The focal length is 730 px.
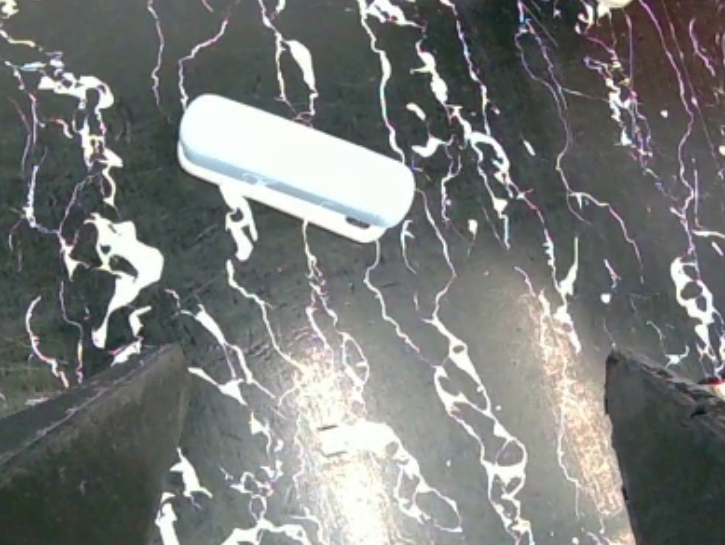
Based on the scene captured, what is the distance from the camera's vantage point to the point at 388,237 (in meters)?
0.371

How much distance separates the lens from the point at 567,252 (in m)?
0.403

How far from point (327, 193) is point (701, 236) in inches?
9.98

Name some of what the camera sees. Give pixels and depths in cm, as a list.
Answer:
- stapler (293, 168): 31.4 cm

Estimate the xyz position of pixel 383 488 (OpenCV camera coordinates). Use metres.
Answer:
(0.010, 0.105, 0.353)

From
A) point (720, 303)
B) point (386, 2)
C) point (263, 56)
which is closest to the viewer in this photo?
point (263, 56)

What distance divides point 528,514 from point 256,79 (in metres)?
0.262

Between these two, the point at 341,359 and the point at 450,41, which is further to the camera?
the point at 450,41

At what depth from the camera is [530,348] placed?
15.28 inches

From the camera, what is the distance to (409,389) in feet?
1.194

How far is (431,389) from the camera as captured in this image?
36.8cm

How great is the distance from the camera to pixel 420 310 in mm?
372

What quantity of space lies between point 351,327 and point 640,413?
9.48 inches

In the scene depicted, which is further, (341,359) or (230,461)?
(341,359)

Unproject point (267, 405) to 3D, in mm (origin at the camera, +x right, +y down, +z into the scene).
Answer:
(-44, 62, 342)

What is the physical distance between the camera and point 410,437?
36.1cm

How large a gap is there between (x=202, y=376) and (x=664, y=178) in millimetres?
293

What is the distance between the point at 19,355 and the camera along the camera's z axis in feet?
1.027
